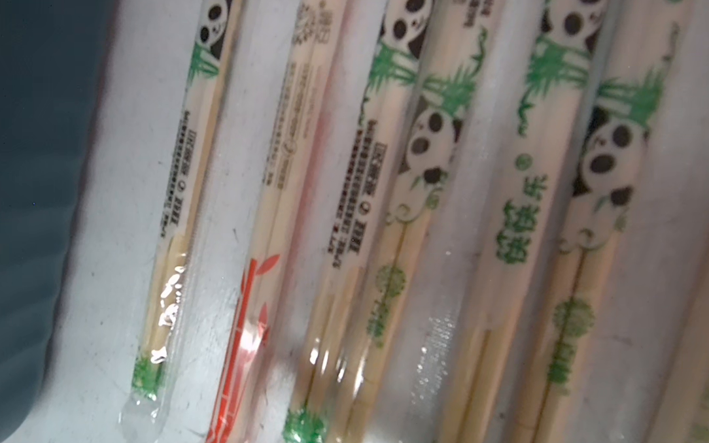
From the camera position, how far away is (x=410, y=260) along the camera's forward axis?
0.12 meters

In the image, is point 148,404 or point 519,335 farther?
point 148,404

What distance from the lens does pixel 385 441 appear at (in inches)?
4.88

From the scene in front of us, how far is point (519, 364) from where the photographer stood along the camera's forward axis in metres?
0.12

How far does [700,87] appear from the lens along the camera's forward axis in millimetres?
106

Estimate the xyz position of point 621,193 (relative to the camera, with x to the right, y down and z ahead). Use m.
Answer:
(0.054, -0.005, 0.107)

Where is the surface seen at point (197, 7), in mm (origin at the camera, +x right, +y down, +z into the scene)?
(-46, -58, 124)

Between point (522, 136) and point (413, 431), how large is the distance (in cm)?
7.5

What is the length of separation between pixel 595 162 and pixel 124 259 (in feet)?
0.43

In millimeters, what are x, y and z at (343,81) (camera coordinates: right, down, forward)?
(-4, -34, 119)

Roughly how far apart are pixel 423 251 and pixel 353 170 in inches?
1.04

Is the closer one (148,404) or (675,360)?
(675,360)

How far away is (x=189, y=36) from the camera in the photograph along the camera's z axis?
0.12m

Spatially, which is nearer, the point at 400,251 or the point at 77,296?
the point at 400,251

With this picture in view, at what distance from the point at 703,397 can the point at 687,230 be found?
0.108 ft

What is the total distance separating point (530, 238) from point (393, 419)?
0.185ft

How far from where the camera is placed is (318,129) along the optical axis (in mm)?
121

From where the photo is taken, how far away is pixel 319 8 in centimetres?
11.5

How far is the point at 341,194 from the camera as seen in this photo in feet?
0.39

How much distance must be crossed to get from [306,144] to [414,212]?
33mm

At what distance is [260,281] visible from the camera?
123 mm
